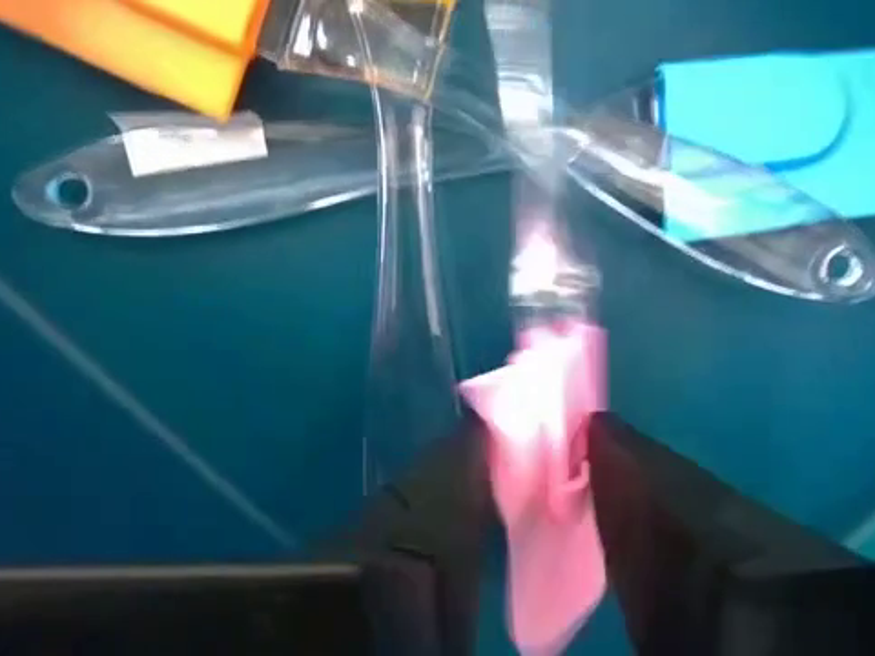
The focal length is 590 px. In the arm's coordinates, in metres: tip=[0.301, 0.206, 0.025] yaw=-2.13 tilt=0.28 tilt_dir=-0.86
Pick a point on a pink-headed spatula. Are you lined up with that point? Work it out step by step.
Pink-headed spatula: pixel (545, 429)
Spot straight below the gripper: (539, 436)
Gap right in the image ~ 0.002 m
Gap up in the image ~ 0.001 m
Image right, in the arm's axes = (cos(yaw), sin(yaw)) = (cos(-2.13), sin(-2.13)) = (-0.531, -0.848)
Image up, in the arm's axes = (-sin(yaw), cos(yaw)) = (0.848, -0.531)
Move = gap right * image right + gap up * image up = 0.002 * (-0.531, -0.848) + 0.001 * (0.848, -0.531) = (0.000, -0.002) m
Goal = tip + move = (0.301, 0.206) + (0.000, -0.002) = (0.301, 0.204) m
Length of the move = sqrt(0.000**2 + (-0.002)**2) = 0.002 m
Lined up (within 0.02 m)? 0.002 < 0.02, so yes
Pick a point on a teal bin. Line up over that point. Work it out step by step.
Teal bin: pixel (61, 401)
Spot straight below the gripper: (539, 436)
Gap right in the image ~ -0.088 m
Gap up in the image ~ 0.006 m
Image right, in the arm's axes = (cos(yaw), sin(yaw)) = (cos(-2.13), sin(-2.13)) = (-0.531, -0.848)
Image up, in the arm's axes = (-sin(yaw), cos(yaw)) = (0.848, -0.531)
Move = gap right * image right + gap up * image up = -0.088 * (-0.531, -0.848) + 0.006 * (0.848, -0.531) = (0.052, 0.071) m
Goal = tip + move = (0.301, 0.206) + (0.052, 0.071) = (0.353, 0.277) m
Length of the move = sqrt(0.052**2 + 0.071**2) = 0.088 m
Lined up before the move (within 0.02 m)? 0.088 >= 0.02, so no
